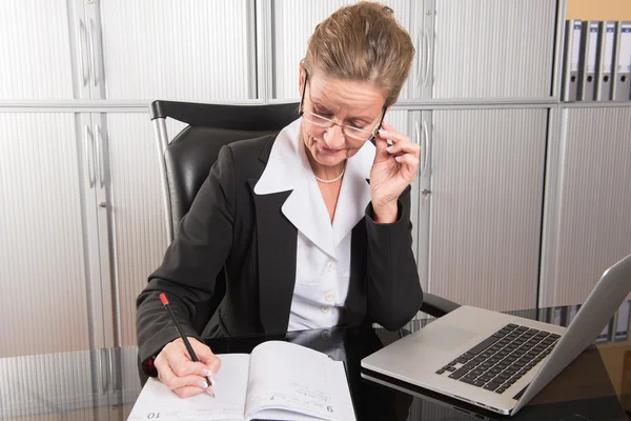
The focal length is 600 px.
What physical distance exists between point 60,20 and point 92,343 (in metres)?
1.28

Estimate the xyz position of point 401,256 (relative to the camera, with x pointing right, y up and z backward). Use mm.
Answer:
(174, -93, -1211)

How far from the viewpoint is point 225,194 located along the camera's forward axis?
1.24 meters

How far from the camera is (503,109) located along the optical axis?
2.66 m

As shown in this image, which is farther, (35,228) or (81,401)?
(35,228)

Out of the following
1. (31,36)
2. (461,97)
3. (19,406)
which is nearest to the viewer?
(19,406)

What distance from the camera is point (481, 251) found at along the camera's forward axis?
2.75 m

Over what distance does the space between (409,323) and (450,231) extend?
1613 mm

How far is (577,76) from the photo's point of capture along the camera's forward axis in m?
2.67

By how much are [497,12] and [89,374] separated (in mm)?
2293

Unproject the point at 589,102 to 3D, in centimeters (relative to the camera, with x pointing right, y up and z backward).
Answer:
(124, 49, -270)

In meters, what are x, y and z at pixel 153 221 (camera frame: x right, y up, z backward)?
(-0.66, -0.04, -2.41)

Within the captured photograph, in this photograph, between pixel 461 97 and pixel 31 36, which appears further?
pixel 461 97

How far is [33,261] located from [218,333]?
1.36m

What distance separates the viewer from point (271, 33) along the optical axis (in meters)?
2.44

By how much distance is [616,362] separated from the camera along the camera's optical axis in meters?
0.97

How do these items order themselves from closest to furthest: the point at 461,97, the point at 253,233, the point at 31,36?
1. the point at 253,233
2. the point at 31,36
3. the point at 461,97

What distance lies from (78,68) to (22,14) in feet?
0.87

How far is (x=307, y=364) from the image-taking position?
2.93 ft

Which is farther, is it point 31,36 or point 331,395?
point 31,36

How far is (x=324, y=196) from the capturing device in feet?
4.36

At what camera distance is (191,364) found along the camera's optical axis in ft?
2.74

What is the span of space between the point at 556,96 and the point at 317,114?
190cm
